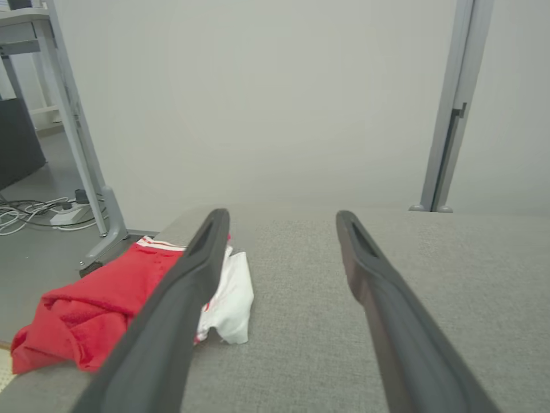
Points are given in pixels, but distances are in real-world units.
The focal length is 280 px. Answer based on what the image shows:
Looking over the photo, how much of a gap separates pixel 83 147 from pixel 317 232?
894mm

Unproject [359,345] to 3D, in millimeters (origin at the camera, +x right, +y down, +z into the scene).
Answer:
(72, 118, 237)

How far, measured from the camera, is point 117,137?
837 millimetres

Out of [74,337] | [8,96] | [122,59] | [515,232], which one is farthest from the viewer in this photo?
[8,96]

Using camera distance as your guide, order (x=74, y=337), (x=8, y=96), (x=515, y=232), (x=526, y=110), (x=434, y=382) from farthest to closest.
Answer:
(x=8, y=96) > (x=526, y=110) > (x=515, y=232) > (x=74, y=337) > (x=434, y=382)

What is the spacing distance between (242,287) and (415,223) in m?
0.282

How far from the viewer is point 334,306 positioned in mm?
276

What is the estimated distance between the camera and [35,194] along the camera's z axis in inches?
57.26

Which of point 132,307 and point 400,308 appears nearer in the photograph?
point 400,308

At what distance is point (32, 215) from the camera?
1232 millimetres

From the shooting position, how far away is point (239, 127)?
2.412 ft

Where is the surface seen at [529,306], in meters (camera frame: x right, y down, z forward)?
(0.245, 0.096, 0.250)

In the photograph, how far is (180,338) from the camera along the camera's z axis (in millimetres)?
65

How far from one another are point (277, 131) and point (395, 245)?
0.460m

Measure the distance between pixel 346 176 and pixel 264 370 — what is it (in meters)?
0.575

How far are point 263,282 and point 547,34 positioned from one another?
2.364ft

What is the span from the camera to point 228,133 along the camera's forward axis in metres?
0.750

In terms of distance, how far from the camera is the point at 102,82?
76.6 cm

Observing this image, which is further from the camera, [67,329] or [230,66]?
[230,66]

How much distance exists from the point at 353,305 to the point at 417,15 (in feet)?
1.948

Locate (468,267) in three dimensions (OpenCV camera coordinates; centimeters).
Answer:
(22.1, 7.0, 30.7)

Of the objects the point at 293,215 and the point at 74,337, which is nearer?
the point at 74,337

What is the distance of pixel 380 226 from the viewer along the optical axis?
0.405 meters
